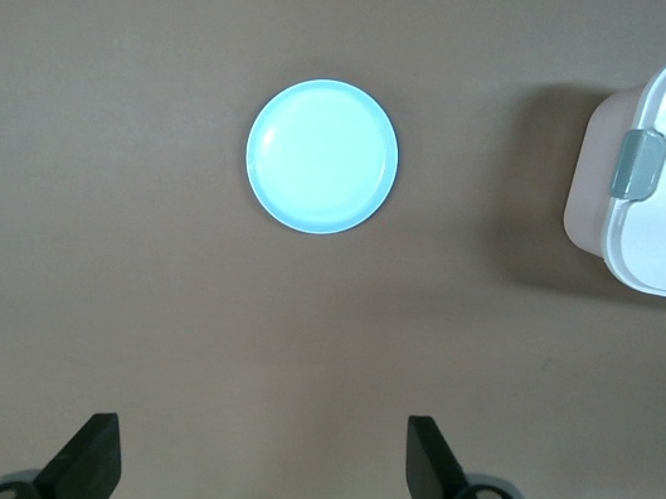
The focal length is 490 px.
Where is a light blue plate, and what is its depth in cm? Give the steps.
Location: (321, 143)
Endpoints: (322, 80), (322, 233)
Size in the image = 233 - 80 = 153 px
True size ~ 18.7 cm
Depth = focal length * true size / size in the image = 490 * 18.7 / 153 = 59.9 cm
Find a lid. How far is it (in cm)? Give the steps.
Location: (649, 227)
Endpoints: (647, 85), (647, 291)
Size in the image = 291 - 85 = 206 px
True size ~ 20.0 cm
Depth = focal length * true size / size in the image = 490 * 20.0 / 206 = 47.6 cm
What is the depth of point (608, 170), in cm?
50.7
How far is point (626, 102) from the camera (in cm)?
51.0
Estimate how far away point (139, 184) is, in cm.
63.0
